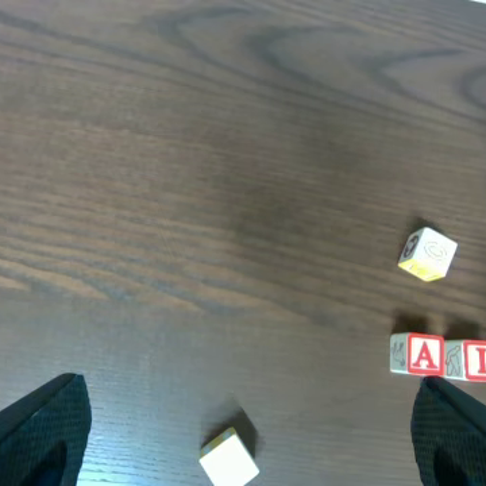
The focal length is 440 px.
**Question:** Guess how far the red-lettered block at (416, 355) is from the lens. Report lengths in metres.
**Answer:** 0.325 m from the camera.

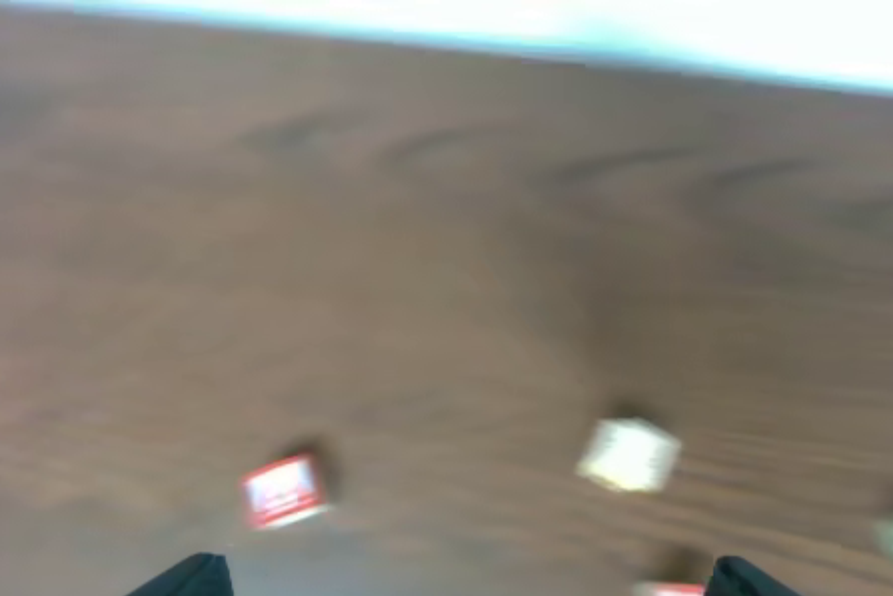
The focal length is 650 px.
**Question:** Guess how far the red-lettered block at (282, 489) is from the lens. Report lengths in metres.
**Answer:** 0.369 m from the camera.

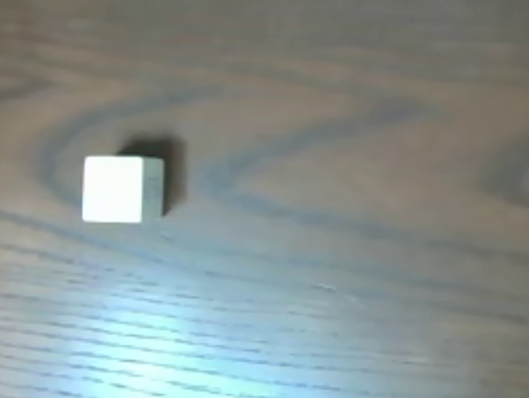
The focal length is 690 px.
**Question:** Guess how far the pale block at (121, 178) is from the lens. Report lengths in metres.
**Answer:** 0.320 m from the camera.

